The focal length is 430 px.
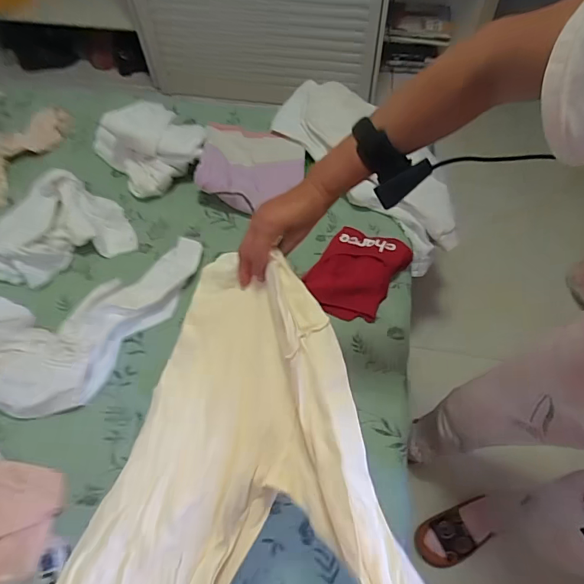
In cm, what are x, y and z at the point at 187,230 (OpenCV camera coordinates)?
(-25.6, -15.4, 106.9)

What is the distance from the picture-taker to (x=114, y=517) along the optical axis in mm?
509

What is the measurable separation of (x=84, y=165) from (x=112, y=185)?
0.12 metres

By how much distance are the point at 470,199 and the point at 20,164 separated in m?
1.32

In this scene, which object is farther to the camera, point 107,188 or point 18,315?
point 107,188

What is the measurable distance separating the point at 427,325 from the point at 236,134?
830 mm

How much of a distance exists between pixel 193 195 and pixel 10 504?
2.404 feet

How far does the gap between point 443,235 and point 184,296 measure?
2.095ft

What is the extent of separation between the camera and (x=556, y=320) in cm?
138.3

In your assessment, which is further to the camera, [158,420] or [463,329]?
[463,329]

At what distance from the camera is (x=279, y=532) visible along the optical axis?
0.73 meters

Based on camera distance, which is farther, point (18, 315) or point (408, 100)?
point (18, 315)

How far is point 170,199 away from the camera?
1108mm

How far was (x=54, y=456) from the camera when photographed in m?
0.80

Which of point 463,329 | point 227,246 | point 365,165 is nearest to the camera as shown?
point 365,165

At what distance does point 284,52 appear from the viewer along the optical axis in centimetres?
172.2

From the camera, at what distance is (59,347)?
86.7cm

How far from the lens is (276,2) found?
5.171 ft

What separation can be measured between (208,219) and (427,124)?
73.8cm

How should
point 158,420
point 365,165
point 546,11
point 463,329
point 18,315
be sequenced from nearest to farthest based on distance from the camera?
1. point 546,11
2. point 365,165
3. point 158,420
4. point 18,315
5. point 463,329

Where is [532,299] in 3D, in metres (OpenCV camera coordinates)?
(0.814, 0.023, 1.410)

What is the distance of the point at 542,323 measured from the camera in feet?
4.60

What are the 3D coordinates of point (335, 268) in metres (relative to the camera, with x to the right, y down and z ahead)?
(0.097, -0.054, 0.939)
